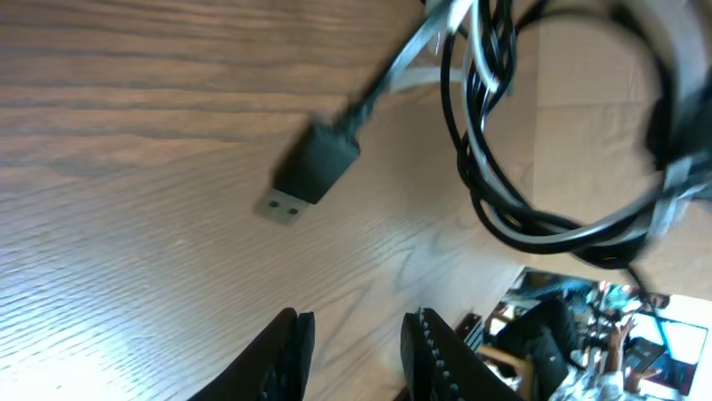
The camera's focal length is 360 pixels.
What is the distance between the spot at pixel (55, 43) and the spot at pixel (689, 275), measured point to point?
1. 9.159 m
2. 2.143 m
3. 1.037 m
4. 4.431 m
3. 1.037 m
I'd like the distance from the camera to the spot at pixel (689, 275).
1. 1.287 m
2. 0.248 m
3. 0.430 m
4. 0.744 m
4. 0.744 m
Which sits in front relative to the camera, the spot at pixel (237, 293) or the spot at pixel (96, 232)?
1. the spot at pixel (237, 293)
2. the spot at pixel (96, 232)
2. the spot at pixel (96, 232)
